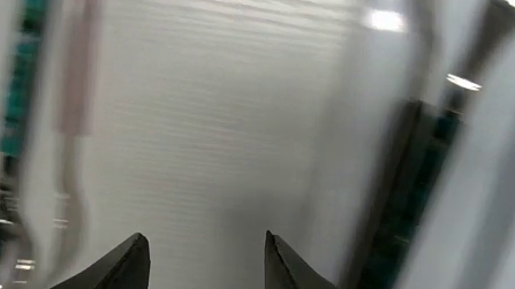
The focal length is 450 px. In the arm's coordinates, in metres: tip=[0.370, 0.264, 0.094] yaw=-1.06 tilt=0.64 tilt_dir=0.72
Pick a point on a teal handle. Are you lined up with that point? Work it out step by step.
Teal handle: at (402, 212)
Going straight down, the gripper lands at: (237, 187)
Offset right in the image: about 0.079 m
Offset up in the image: about -0.006 m
Image right, in the arm's axes = (cos(yaw), sin(yaw)) = (cos(-1.06), sin(-1.06)) = (0.489, -0.872)
Image up, in the arm's axes = (-sin(yaw), cos(yaw)) = (0.872, 0.489)
Move = offset right * image right + offset up * image up = 0.079 * (0.489, -0.872) + (-0.006) * (0.872, 0.489) = (0.033, -0.072) m
Goal = tip + move = (0.370, 0.264) + (0.033, -0.072) = (0.403, 0.192) m
Length of the move = sqrt(0.033^2 + (-0.072)^2) = 0.079 m
Lined up (within 0.02 m)? 0.079 >= 0.02, so no
